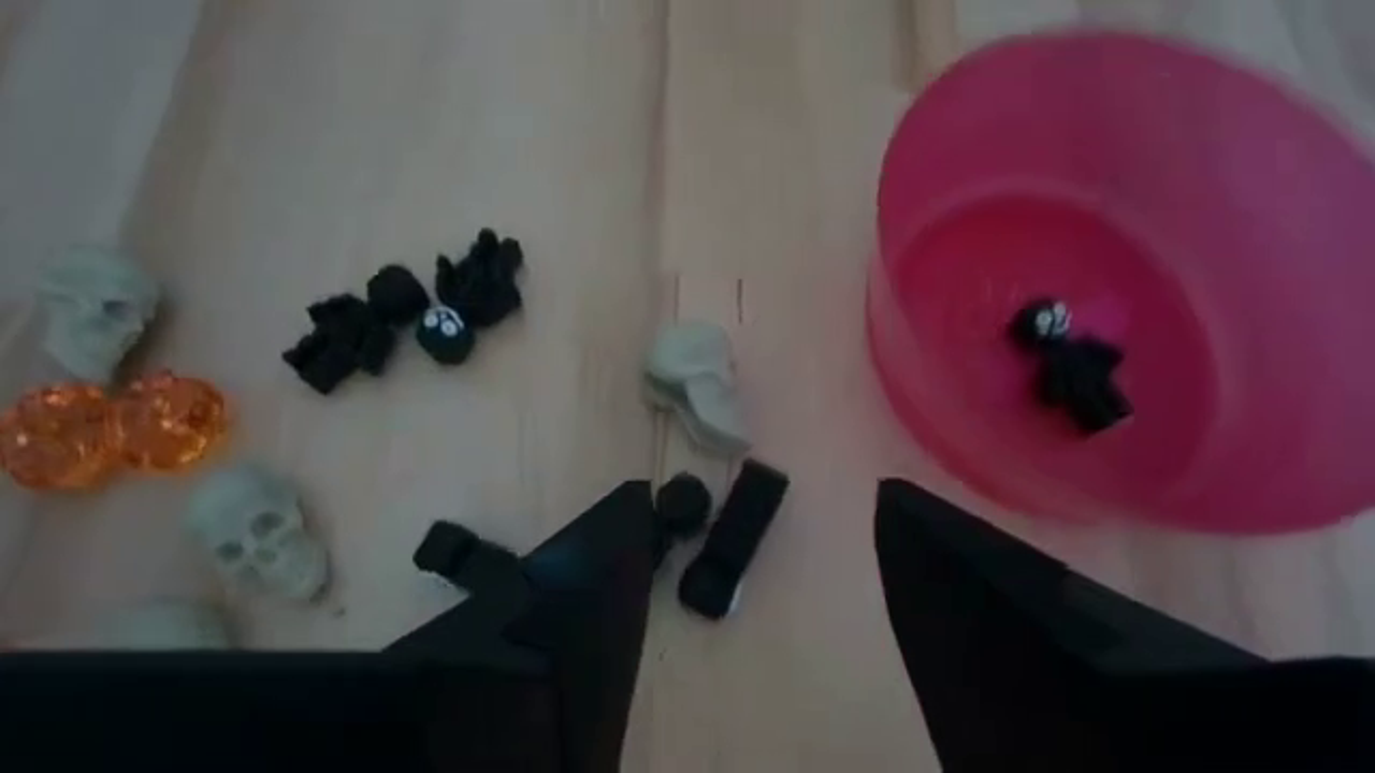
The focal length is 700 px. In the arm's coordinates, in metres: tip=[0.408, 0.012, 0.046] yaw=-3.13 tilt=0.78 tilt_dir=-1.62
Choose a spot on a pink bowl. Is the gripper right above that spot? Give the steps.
Pink bowl: at (1120, 181)
Where the gripper would land: (733, 558)
Gap right in the picture ≈ 0.106 m
Gap up in the picture ≈ 0.100 m
Picture right, in the arm's axes = (cos(yaw), sin(yaw)) = (cos(-3.13), sin(-3.13)) = (-1.000, -0.012)
Picture up, in the arm's axes = (-sin(yaw), cos(yaw)) = (0.012, -1.000)
Move = gap right × picture right + gap up × picture up = 0.106 × (-1.000, -0.012) + 0.100 × (0.012, -1.000) = (-0.105, -0.101) m
Target = tip + move = (0.408, 0.012) + (-0.105, -0.101) = (0.303, -0.089) m
Length of the move = √((-0.105)² + (-0.101)²) = 0.146 m
Lined up (within 0.02 m)? 0.146 ≥ 0.02, so no
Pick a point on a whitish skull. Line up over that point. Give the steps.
Whitish skull: at (245, 522)
Where the gripper would land: (733, 558)
Gap right in the picture ≈ -0.099 m
Gap up in the picture ≈ 0.005 m
Picture right, in the arm's axes = (cos(yaw), sin(yaw)) = (cos(-3.13), sin(-3.13)) = (-1.000, -0.012)
Picture up, in the arm's axes = (-sin(yaw), cos(yaw)) = (0.012, -1.000)
Move = gap right × picture right + gap up × picture up = -0.099 × (-1.000, -0.012) + 0.005 × (0.012, -1.000) = (0.099, -0.004) m
Target = tip + move = (0.408, 0.012) + (0.099, -0.004) = (0.507, 0.008) m
Length of the move = √(0.099² + (-0.004)²) = 0.099 m
Lined up before moving (within 0.02 m)? 0.099 ≥ 0.02, so no
